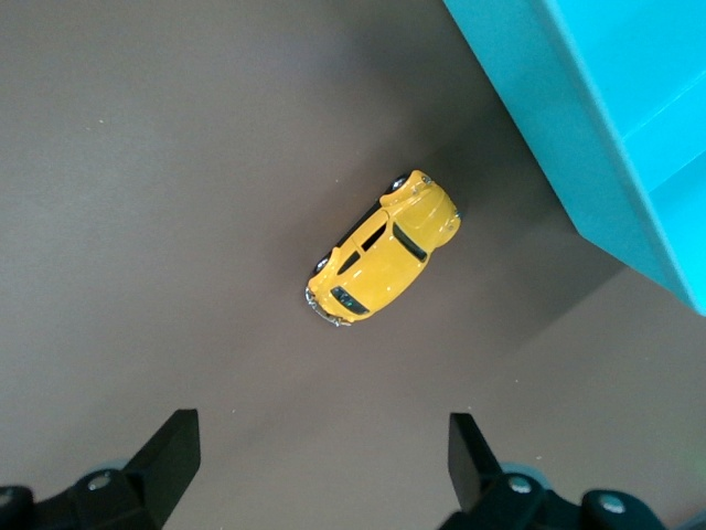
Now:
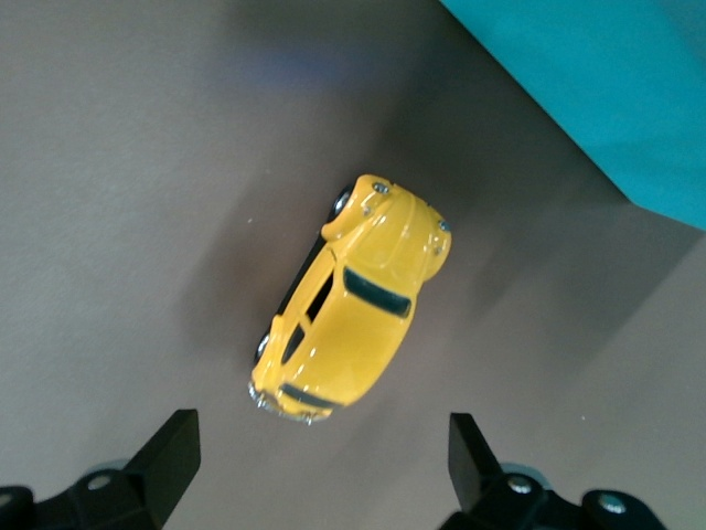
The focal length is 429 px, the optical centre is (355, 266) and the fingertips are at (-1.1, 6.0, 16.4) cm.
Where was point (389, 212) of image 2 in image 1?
[427, 197]
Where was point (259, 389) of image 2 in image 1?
[314, 291]
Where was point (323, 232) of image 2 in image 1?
[381, 199]
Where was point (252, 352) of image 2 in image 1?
[312, 268]
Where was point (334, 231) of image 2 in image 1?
[390, 200]
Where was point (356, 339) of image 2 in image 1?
[391, 268]
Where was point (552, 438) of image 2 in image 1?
[492, 392]
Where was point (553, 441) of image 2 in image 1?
[493, 394]
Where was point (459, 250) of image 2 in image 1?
[461, 235]
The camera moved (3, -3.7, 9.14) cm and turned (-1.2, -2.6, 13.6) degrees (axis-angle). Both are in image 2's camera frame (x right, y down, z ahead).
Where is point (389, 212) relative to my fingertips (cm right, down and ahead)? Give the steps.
Same point in image 1: (427, 197)
Lens distortion: small
Corrected for the turn = (427, 197) rotated by (1.2, 2.6, -13.6) degrees = (428, 170)
Parallax in y = 170 - 212 = -42 px
Pixels from centre = 170 - 266 = -96 px
Depth = (focal length * move down - pixels from centre * move ahead) / parallax = (429 * (-3.7) - (-96) * 9.14) / (-42) = (-1587.3 - (-877.44)) / (-42) = -709.86 / (-42) = 16.9 cm
Right of the camera = (x - centre x) * depth / focal length = (389 - 355) * 16.9 / 429 = 1.3 cm
Down from the camera = (y - centre y) * depth / focal length = (212 - 266) * 16.9 / 429 = -2.1 cm
From the fingertips = (right, down, depth) - fingertips = (1.3, -2.1, 16.9) - (-1.1, 6.0, 16.4) = (2.4, -8.1, 0.5) cm
Between the fingers? no
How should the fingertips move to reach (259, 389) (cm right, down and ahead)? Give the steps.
Same point in image 1: (314, 291)
Lens distortion: small
Corrected for the turn = (314, 291) rotated by (1.2, 2.6, -13.6) degrees = (339, 289)
Parallax in y = 289 - 389 = -100 px
Pixels from centre = 289 - 266 = 23 px
Depth = (focal length * move down - pixels from centre * move ahead) / parallax = (429 * (-3.7) - 23 * 9.14) / (-100) = (-1587.3 - 210.22) / (-100) = -1797.52 / (-100) = 18.0 cm
Right of the camera = (x - centre x) * depth / focal length = (259 - 355) * 18.0 / 429 = -4.0 cm
Down from the camera = (y - centre y) * depth / focal length = (389 - 266) * 18.0 / 429 = 5.2 cm
From the fingertips = (right, down, depth) - fingertips = (-4.0, 5.2, 18.0) - (-1.1, 6.0, 16.4) = (-2.9, -0.8, 1.6) cm
Between the fingers? no
